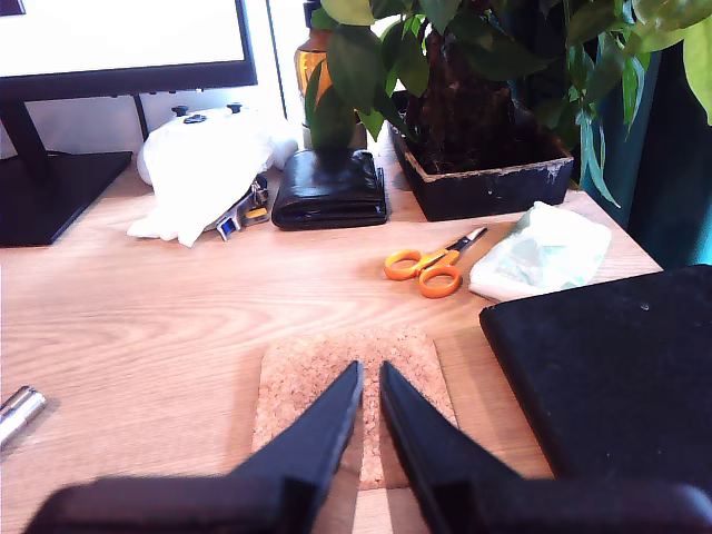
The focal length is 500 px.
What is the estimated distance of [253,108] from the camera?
0.543 meters

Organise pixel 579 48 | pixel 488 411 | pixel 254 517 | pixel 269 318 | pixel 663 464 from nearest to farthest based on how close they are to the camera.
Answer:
1. pixel 254 517
2. pixel 663 464
3. pixel 488 411
4. pixel 269 318
5. pixel 579 48

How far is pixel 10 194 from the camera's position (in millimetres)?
496

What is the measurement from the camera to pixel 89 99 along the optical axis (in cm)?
55.9

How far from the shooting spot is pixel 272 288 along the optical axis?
353mm

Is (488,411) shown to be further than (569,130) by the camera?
No

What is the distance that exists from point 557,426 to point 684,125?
426mm

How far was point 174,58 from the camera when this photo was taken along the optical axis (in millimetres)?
370

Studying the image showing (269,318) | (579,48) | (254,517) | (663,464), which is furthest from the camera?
(579,48)

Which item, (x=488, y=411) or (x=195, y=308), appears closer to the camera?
(x=488, y=411)

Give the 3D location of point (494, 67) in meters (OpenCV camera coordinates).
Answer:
(0.099, -0.150, 0.381)

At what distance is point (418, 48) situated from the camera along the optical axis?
0.377m

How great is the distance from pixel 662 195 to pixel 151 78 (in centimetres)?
51.7

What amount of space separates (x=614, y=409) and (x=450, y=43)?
31.5 centimetres

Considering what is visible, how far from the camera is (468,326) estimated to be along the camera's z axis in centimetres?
30.7

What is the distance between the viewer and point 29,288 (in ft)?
1.222

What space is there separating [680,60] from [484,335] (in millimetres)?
370

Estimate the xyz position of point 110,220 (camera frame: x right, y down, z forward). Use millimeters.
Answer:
(-222, -41, 449)

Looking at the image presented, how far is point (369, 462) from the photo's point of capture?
0.757ft

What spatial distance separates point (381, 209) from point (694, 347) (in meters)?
0.237

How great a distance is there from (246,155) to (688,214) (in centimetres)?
46.2

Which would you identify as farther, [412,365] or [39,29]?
[39,29]

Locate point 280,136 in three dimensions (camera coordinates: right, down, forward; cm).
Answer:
(-7.9, -12.6, 48.8)
